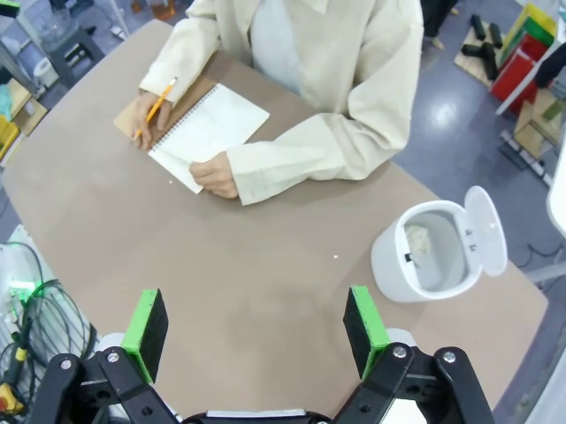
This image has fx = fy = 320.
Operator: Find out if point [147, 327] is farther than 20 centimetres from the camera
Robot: No
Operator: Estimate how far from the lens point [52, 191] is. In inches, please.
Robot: The camera is 22.5 inches from point [52, 191].
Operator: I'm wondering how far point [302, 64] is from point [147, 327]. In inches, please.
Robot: Roughly 22.0 inches.
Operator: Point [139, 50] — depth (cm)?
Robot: 67.5 centimetres from the camera.
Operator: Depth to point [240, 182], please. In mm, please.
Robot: 502 millimetres or so.
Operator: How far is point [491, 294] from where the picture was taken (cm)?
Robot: Somewhere near 50.5 centimetres.
